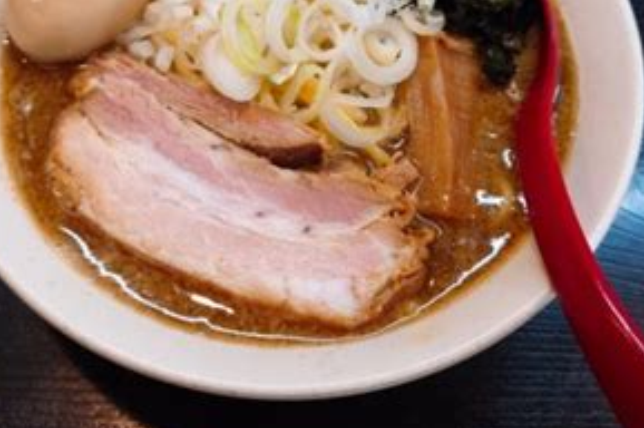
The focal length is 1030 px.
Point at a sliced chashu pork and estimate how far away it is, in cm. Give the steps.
Location: (232, 208)
Endpoints: (54, 132), (415, 284)
Size in pixels = sqrt((415 - 54)^2 + (284 - 132)^2) = 392 px
True size ≈ 11.6 cm
Depth = focal length * true size / size in pixels = 1030 * 11.6 / 392 = 30.5 cm
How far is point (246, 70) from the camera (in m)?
0.33
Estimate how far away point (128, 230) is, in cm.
30.2
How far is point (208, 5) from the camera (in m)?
0.33
